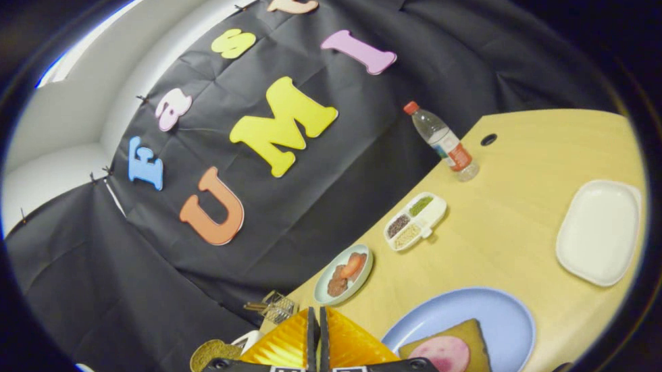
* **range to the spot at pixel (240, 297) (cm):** 79.5
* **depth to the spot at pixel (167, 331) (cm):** 50.1
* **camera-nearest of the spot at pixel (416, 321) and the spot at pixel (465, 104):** spot at pixel (416, 321)
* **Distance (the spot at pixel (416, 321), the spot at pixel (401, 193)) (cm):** 59.9
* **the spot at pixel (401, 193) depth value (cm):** 77.8
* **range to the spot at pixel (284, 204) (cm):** 80.5
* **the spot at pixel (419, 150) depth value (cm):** 76.0
